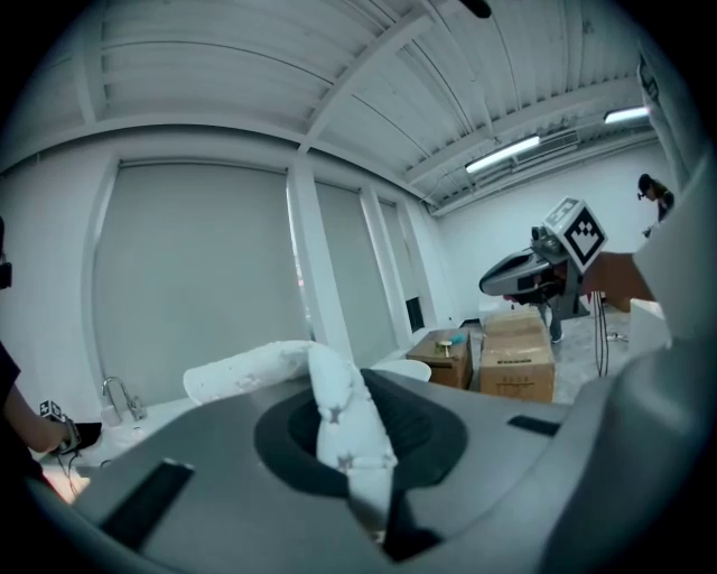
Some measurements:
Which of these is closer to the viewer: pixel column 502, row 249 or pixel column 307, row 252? pixel column 307, row 252
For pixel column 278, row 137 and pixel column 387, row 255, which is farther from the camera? pixel column 387, row 255
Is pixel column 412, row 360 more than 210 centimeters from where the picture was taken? No
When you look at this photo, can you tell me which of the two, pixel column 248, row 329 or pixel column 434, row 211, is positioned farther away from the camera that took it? pixel column 434, row 211
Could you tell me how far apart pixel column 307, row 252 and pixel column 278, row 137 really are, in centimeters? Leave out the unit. 120
